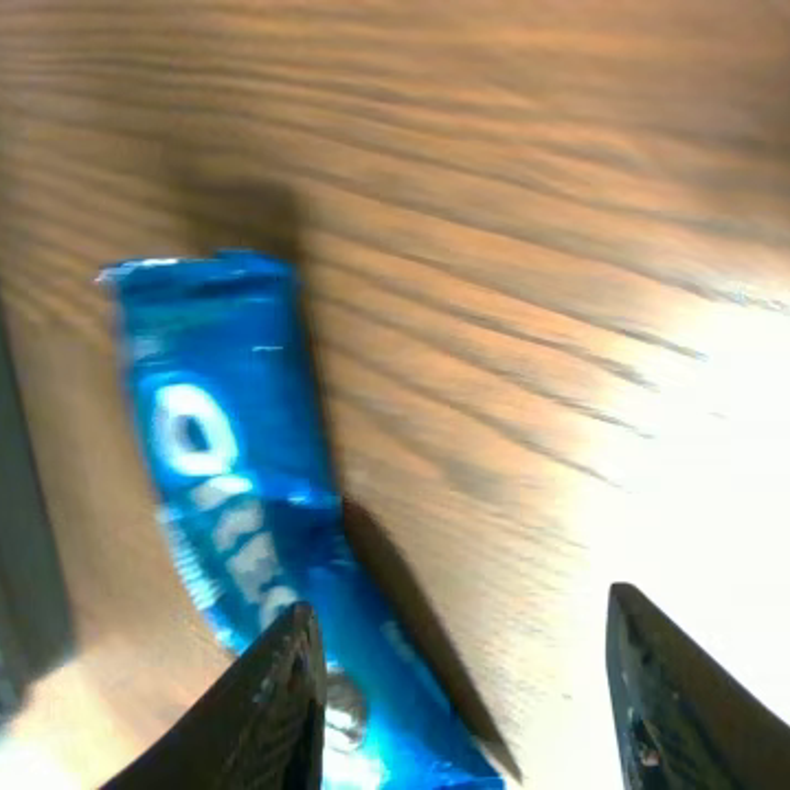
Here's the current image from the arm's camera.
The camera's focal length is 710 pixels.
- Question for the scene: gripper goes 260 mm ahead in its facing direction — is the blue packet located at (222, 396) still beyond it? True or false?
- false
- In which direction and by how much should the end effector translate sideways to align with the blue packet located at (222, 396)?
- 6.1 cm left
